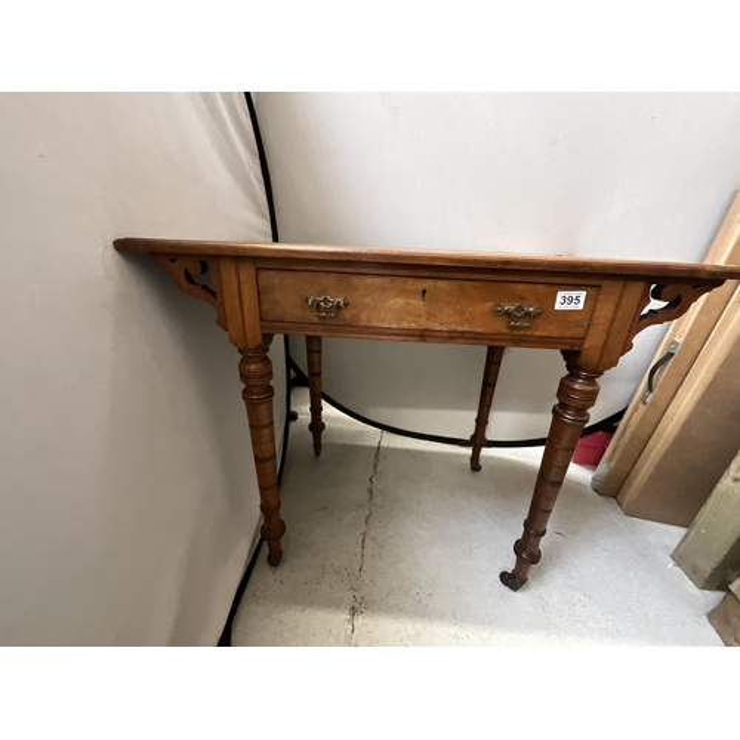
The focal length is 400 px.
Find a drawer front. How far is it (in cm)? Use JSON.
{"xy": [424, 302], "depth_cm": 71.7}
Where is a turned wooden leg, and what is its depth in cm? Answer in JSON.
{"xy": [554, 462], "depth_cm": 83.9}
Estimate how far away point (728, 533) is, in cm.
96.7
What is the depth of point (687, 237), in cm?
113.3
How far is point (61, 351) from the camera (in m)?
0.544
